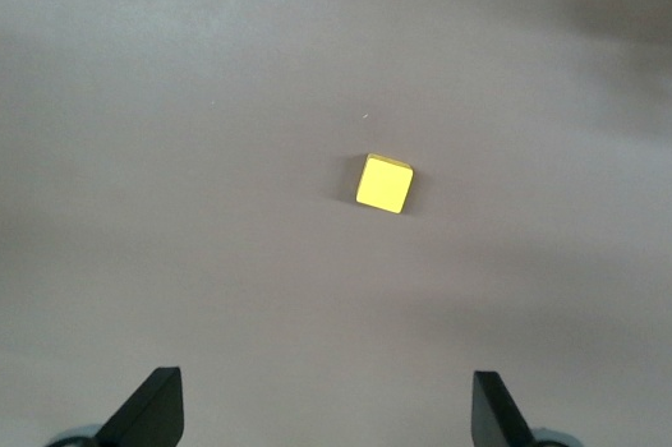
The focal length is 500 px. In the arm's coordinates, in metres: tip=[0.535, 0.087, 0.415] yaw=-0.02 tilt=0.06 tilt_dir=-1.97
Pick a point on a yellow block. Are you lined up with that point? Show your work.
Yellow block: at (385, 176)
Spot straight below the gripper: (359, 198)
Error right in the picture ≈ 0.028 m
Error up in the picture ≈ 0.024 m
Picture right, in the arm's axes = (cos(yaw), sin(yaw)) = (cos(-0.02), sin(-0.02)) = (1.000, -0.020)
Picture up, in the arm's axes = (-sin(yaw), cos(yaw)) = (0.020, 1.000)
Move = error right * picture right + error up * picture up = 0.028 * (1.000, -0.020) + 0.024 * (0.020, 1.000) = (0.028, 0.023) m
Target = tip + move = (0.535, 0.087) + (0.028, 0.023) = (0.563, 0.110) m
Distance to move = sqrt(0.028^2 + 0.023^2) = 0.036 m
Lined up (within 0.02 m)? 0.036 >= 0.02, so no
